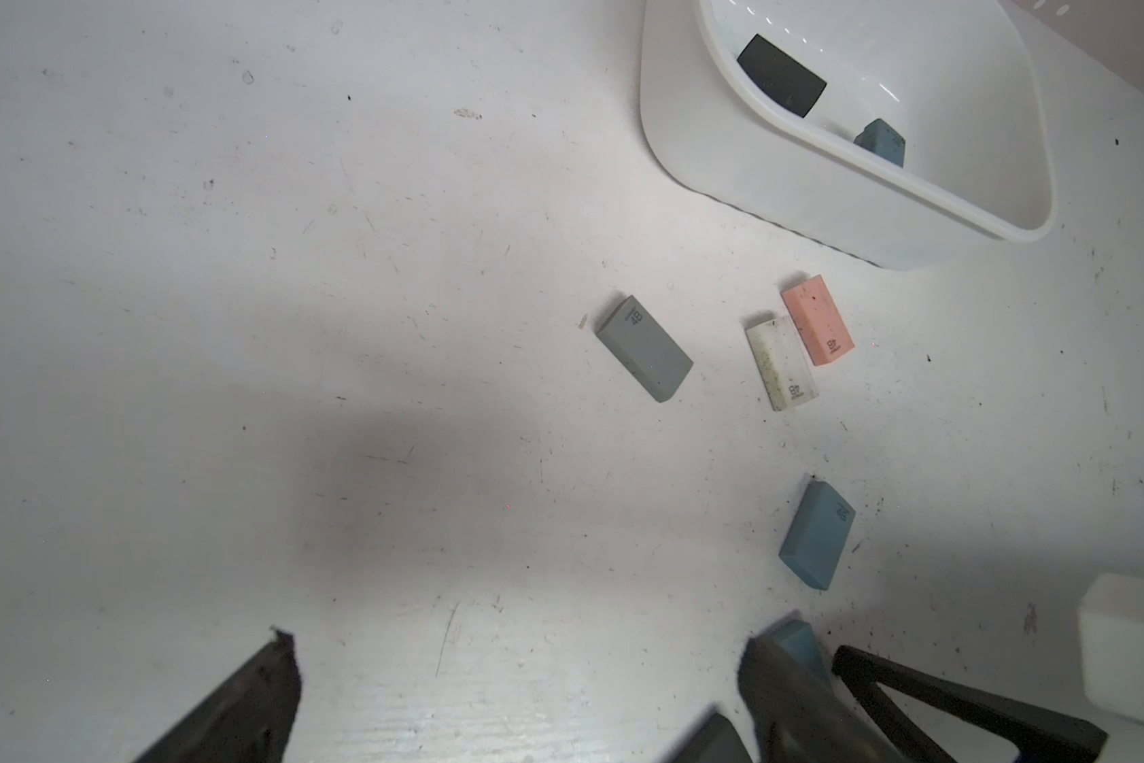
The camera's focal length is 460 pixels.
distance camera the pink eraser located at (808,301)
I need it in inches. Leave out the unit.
10.0
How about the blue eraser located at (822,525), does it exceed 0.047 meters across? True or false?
false
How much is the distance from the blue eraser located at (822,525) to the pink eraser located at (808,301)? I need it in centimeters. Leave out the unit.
11.3
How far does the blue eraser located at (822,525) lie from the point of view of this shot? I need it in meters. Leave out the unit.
0.228
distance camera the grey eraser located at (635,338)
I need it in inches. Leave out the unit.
8.4
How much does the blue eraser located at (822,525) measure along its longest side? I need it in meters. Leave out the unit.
0.046
